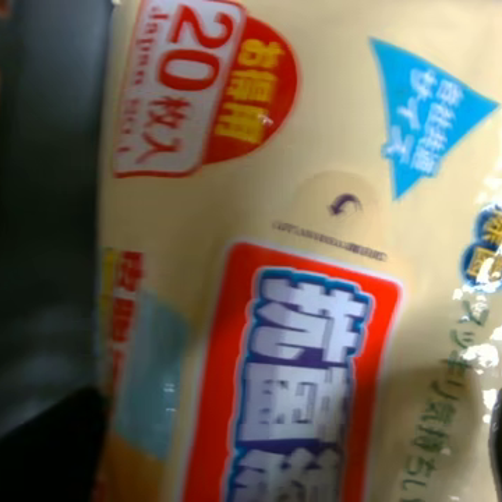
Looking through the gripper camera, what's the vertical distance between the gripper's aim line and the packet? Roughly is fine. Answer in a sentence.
That's 5 cm up, gripper frame.
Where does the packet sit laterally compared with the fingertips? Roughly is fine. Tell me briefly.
About 2 cm right.
